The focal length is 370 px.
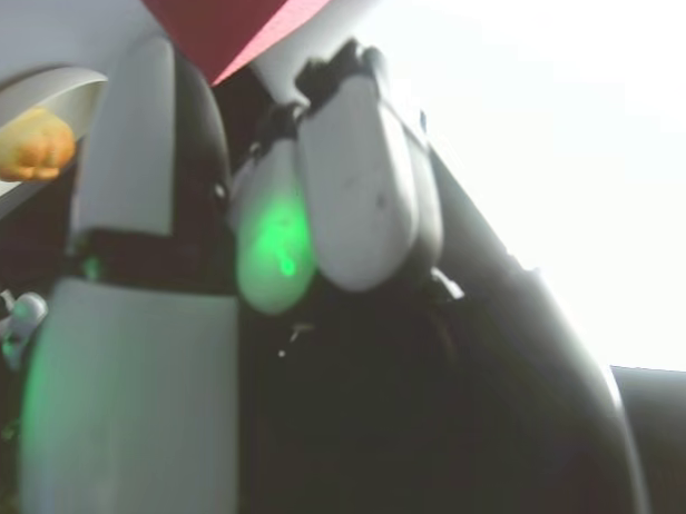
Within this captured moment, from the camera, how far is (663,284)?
0.500m

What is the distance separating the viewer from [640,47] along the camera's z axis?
368 mm

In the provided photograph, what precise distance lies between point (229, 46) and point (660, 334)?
707 mm

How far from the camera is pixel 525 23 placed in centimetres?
41.2

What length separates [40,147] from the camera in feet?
1.098

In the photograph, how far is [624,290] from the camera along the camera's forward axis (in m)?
0.539

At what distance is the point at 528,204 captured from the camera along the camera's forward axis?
535 mm

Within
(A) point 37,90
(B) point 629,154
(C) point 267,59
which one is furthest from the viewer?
(C) point 267,59

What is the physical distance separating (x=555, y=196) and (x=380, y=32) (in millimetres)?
328

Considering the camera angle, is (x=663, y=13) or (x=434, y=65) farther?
(x=434, y=65)

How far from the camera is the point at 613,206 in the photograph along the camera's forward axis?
476 mm

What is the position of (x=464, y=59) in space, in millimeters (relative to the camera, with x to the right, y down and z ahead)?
(154, -249, 465)

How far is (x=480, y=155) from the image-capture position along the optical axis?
20.79 inches

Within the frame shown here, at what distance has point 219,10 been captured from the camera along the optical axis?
0.573ft

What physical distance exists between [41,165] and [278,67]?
15.09 inches

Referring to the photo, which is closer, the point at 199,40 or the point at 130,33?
the point at 199,40

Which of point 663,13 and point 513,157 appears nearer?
point 663,13

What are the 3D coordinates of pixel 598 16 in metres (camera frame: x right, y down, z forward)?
(0.267, -0.253, 0.374)

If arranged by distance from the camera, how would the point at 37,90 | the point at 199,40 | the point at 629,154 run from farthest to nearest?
the point at 629,154, the point at 37,90, the point at 199,40

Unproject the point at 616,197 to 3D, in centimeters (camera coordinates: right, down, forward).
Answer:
(36.2, -7.9, 46.7)

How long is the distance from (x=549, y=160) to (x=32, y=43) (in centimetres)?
54.1

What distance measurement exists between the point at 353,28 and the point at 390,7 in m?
0.059

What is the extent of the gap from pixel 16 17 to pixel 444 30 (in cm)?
41.6
